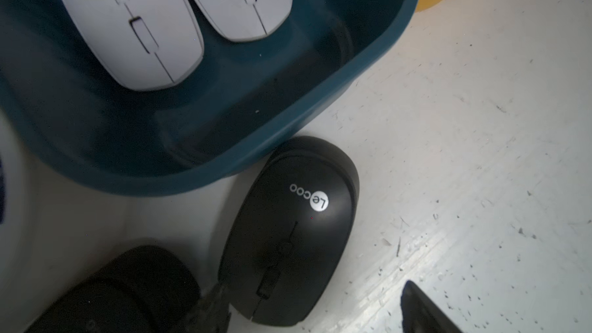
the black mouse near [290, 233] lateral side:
left
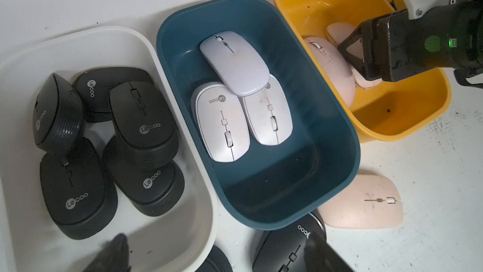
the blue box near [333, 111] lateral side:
right
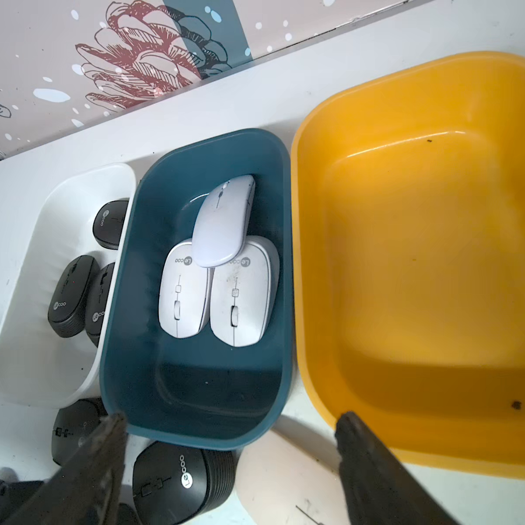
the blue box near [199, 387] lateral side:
left
